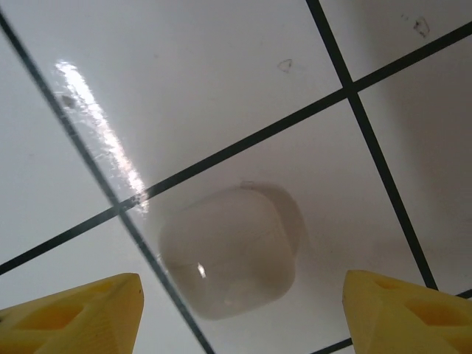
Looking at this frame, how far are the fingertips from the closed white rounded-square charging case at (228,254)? 1.3 cm.
